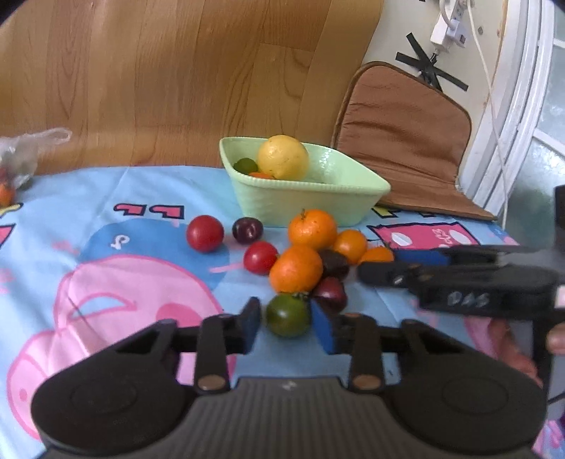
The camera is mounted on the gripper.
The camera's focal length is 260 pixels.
When the surface at (95, 302) and the surface at (213, 205) are compared by distance to the camera, the closer is the surface at (95, 302).
The distance separating the surface at (313, 397) and the surface at (217, 99) is roughly 41.2 cm.
Looking at the surface at (217, 99) and the surface at (192, 250), the one further back is the surface at (217, 99).
Of the two, the surface at (71, 245) and the surface at (75, 138), the one nearest the camera is the surface at (71, 245).
Relative to the camera, the surface at (313, 397) sits at a depth of 5.3 cm.
The surface at (71, 245) and the surface at (213, 205) are 15.2 cm apart.
The straight-line distance between the surface at (95, 302) and the surface at (192, 250) is 9.1 cm.
